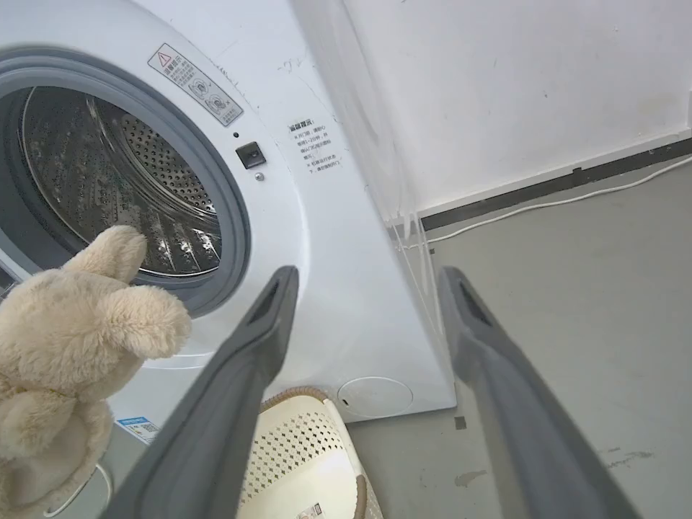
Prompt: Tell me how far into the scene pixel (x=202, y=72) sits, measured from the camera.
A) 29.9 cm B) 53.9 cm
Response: A

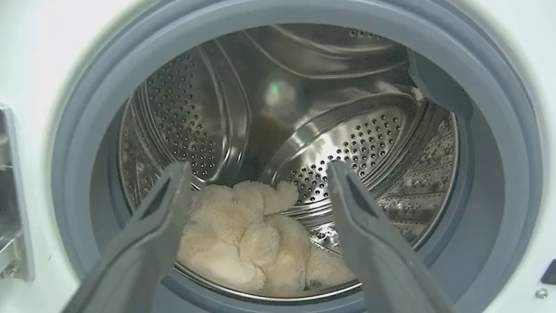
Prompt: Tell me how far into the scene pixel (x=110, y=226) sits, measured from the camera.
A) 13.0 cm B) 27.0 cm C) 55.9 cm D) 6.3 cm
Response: B

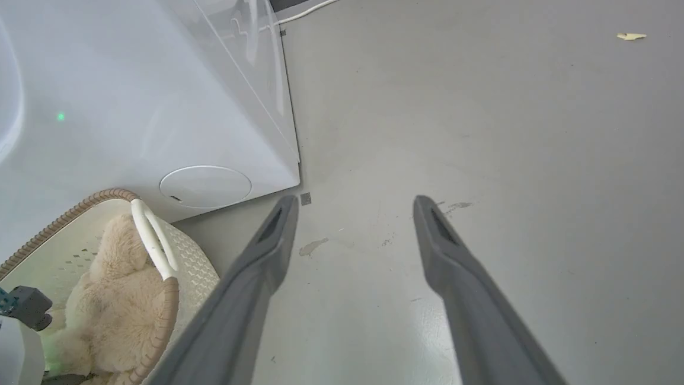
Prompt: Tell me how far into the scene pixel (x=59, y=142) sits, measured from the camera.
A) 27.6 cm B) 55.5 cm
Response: A

